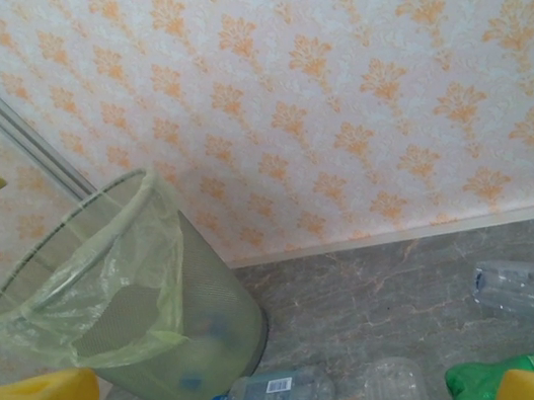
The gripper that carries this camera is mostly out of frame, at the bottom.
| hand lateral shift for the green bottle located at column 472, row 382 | Right by 5.7 inches |
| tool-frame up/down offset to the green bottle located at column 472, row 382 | Down by 7.0 inches |
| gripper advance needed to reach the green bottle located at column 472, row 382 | 6.9 inches |
